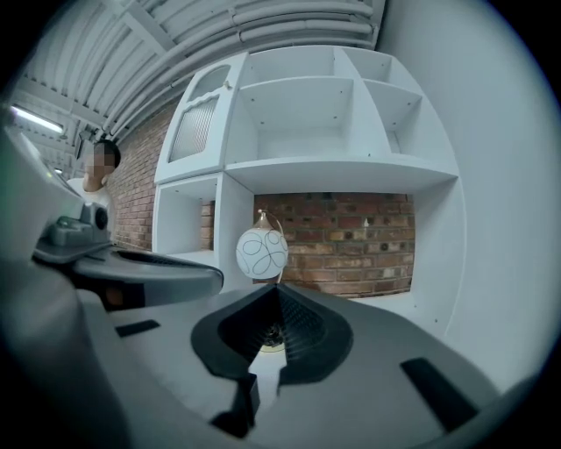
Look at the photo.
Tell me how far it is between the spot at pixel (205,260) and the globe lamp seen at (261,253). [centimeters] 22.5 centimeters
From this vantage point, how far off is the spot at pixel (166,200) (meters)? 0.384 meters
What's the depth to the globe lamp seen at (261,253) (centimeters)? 27.1 centimeters
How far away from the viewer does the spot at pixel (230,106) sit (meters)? 0.308 meters
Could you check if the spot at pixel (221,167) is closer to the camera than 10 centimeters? No
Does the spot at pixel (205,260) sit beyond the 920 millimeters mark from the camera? No
